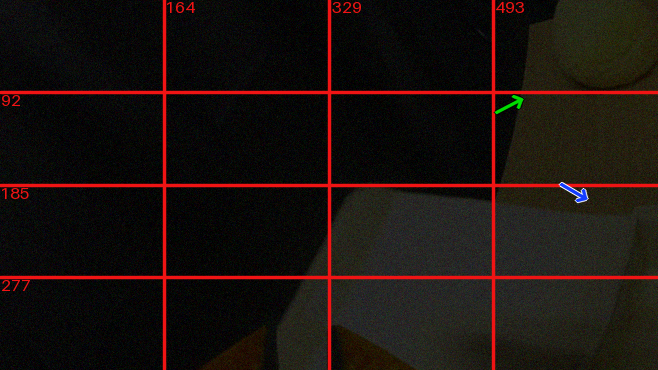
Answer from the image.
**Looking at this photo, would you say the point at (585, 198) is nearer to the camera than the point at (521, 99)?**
yep

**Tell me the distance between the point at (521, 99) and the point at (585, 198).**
235 mm

